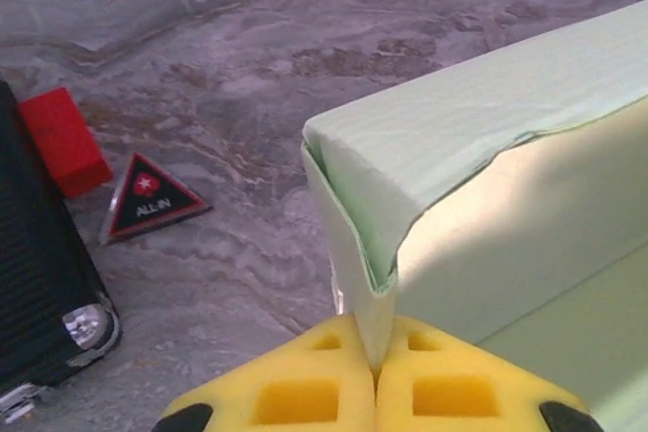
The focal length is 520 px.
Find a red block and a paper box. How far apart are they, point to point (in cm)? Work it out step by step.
Red block: at (74, 161), depth: about 30.8 cm
Paper box: at (558, 200), depth: about 15.1 cm
Gap across the image: about 23.0 cm
Depth gap = 30.8 - 15.1 = 15.7 cm
Straight-line distance = sqrt(gap across the image^2 + depth gap^2) = sqrt(23.0^2 + 15.7^2) = 27.8 cm
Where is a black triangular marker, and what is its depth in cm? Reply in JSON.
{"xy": [151, 200], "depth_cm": 32.7}
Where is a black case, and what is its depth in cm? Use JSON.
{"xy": [24, 313], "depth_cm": 23.5}
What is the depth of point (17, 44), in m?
0.369
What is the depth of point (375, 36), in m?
0.427
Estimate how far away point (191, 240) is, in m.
0.327
